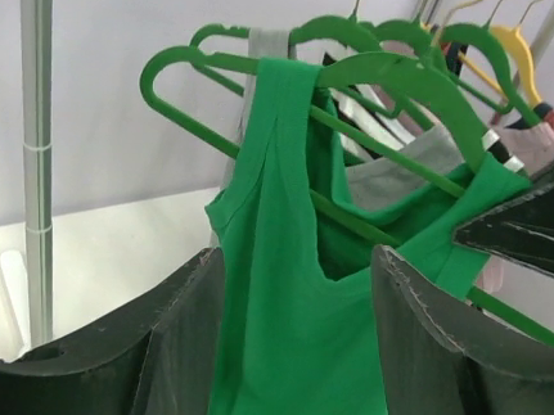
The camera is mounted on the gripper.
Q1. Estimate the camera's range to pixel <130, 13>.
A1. Looks like 0.678 m.

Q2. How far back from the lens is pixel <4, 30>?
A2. It's 0.612 m away.

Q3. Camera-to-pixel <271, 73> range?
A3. Approximately 0.347 m.

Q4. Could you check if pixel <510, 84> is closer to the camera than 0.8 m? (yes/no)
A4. Yes.

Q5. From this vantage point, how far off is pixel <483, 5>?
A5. Looks like 0.837 m.

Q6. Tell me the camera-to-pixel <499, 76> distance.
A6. Approximately 0.557 m.

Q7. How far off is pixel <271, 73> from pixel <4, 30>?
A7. About 0.440 m, straight-line.

